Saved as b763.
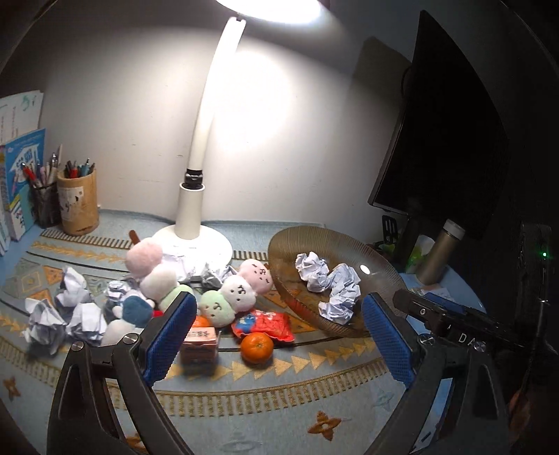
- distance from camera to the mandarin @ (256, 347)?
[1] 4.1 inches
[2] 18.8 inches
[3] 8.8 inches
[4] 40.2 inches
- [3] 8.8 inches
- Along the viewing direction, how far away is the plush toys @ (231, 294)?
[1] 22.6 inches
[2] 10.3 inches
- [2] 10.3 inches
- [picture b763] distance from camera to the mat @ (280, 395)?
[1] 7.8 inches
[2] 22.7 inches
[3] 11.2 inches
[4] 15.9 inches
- [1] 7.8 inches
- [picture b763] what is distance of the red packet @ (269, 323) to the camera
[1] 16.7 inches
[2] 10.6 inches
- [2] 10.6 inches
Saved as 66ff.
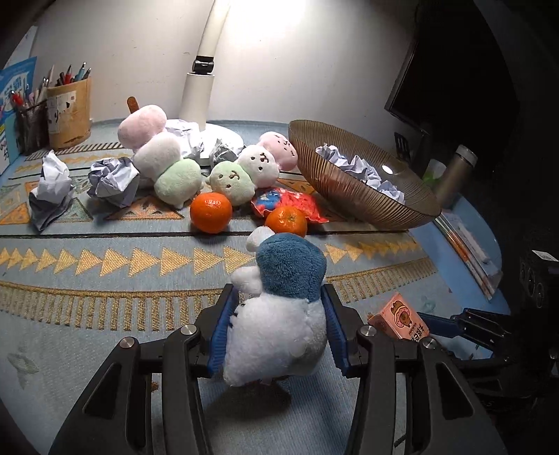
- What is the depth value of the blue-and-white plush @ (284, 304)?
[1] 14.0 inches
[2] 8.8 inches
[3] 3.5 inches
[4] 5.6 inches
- [3] 3.5 inches
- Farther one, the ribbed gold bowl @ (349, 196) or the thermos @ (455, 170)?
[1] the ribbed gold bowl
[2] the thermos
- [2] the thermos
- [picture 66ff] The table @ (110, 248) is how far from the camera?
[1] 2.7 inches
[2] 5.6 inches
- [2] 5.6 inches
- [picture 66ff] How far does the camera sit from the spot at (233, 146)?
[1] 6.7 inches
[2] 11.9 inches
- [2] 11.9 inches
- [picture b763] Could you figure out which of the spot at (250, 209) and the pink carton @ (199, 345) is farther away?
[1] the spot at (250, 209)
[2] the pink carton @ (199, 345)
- [1] the spot at (250, 209)
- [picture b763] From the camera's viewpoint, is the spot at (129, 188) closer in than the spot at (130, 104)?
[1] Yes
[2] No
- [2] No
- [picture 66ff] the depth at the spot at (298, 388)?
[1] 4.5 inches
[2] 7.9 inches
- [1] 4.5 inches
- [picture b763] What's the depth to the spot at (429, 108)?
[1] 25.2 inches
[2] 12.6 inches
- [2] 12.6 inches
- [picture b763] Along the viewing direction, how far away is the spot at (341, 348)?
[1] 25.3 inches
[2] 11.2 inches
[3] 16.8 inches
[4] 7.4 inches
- [2] 11.2 inches
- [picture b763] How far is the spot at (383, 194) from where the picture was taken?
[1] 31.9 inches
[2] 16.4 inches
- [2] 16.4 inches
